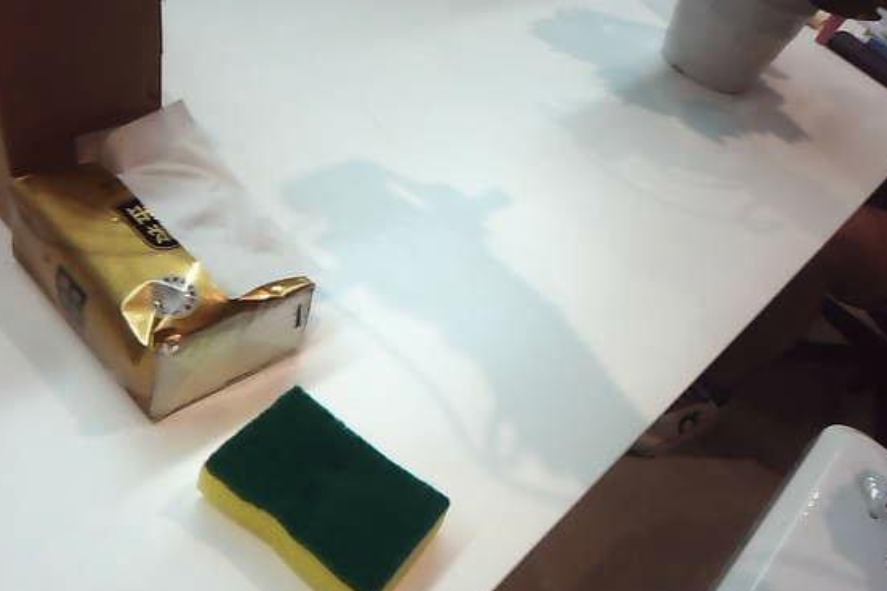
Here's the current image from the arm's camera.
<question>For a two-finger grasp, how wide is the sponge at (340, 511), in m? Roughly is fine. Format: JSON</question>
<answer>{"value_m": 0.07}</answer>
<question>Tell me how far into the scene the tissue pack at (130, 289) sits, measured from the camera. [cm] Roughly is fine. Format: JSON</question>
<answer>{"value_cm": 35}</answer>
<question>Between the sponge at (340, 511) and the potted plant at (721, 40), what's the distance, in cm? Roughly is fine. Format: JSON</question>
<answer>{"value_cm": 75}</answer>
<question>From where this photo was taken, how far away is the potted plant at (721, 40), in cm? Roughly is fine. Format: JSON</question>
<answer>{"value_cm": 82}</answer>
